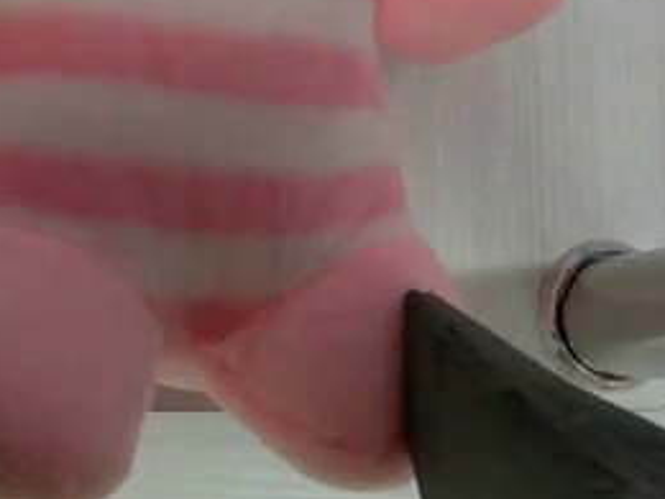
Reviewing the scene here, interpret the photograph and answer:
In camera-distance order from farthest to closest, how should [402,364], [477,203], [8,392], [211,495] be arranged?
[211,495] → [477,203] → [402,364] → [8,392]

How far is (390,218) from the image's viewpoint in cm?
14.8

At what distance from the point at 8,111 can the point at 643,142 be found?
5.89 inches

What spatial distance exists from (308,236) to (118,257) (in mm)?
26

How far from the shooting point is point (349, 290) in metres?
0.141

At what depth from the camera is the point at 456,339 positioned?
0.128m

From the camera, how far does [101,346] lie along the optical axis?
12.7 centimetres

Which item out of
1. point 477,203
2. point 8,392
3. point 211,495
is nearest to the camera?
point 8,392

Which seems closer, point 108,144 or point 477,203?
point 108,144

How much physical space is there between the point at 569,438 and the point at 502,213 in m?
0.128

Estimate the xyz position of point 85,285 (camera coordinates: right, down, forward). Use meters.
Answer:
(-0.032, 0.005, 0.128)

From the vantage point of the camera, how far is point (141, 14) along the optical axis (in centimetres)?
13.2

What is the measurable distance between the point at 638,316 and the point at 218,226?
9.5 cm

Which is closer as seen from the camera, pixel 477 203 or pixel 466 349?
pixel 466 349

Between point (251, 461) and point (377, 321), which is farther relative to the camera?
point (251, 461)

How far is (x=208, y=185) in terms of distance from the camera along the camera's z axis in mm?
135

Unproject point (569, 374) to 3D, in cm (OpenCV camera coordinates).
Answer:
(4.8, 2.6, 22.1)

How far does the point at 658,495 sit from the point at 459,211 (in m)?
0.138

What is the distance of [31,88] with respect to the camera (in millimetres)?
129

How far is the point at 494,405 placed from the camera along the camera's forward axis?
0.354 feet

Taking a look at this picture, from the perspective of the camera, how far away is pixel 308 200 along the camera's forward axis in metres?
0.141

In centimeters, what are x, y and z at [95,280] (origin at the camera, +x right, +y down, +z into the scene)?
(-3.1, 0.4, 12.9)
